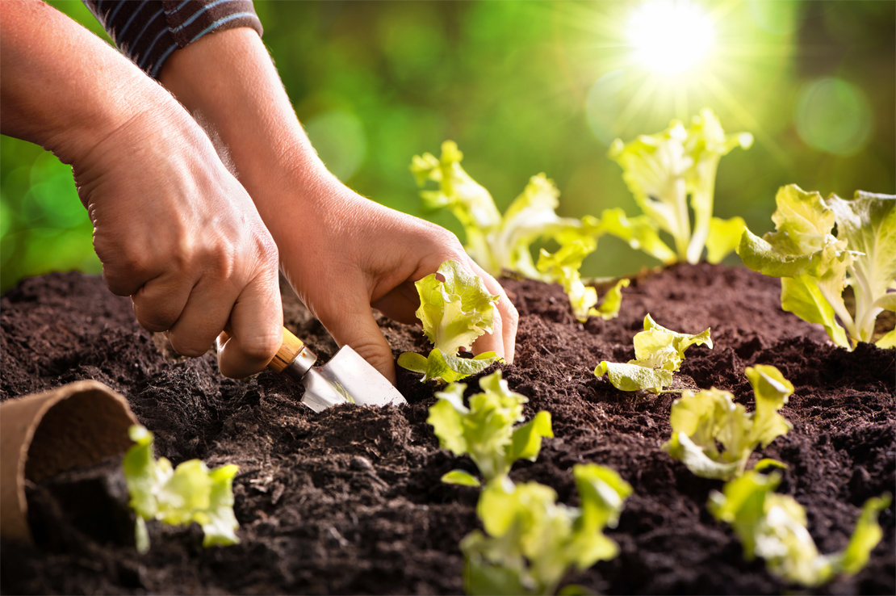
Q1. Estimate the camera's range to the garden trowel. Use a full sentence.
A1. The camera is separated from the garden trowel by 47.7 cm.

